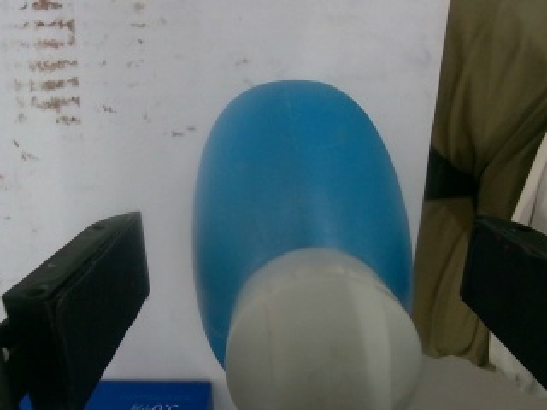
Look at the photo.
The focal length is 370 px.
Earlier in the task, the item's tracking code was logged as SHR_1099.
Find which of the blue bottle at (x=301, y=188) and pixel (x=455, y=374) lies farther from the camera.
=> Pixel (x=455, y=374).
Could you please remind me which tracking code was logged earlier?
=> SHR_1099
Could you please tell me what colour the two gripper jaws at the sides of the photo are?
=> The gripper jaws are black.
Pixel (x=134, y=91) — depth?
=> 9.0 inches.
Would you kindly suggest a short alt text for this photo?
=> Blue object with whitish rounded top between gripper jaws
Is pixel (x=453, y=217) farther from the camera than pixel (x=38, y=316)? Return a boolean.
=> True
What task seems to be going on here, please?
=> The gripper seems to be moving in to grasp the object between its open jaws.
